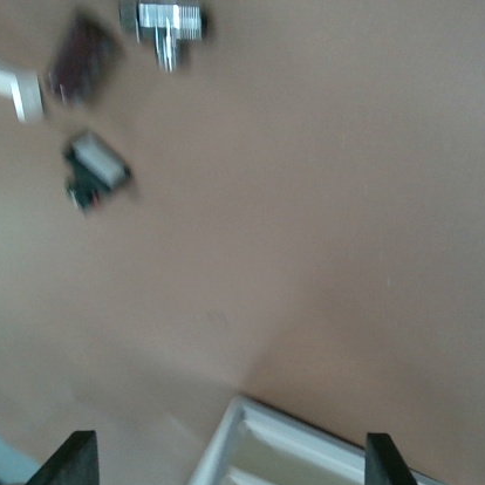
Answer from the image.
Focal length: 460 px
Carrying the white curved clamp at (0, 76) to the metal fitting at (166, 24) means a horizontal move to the right in the frame.
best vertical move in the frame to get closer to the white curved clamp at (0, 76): up
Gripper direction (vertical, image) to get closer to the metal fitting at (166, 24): up.
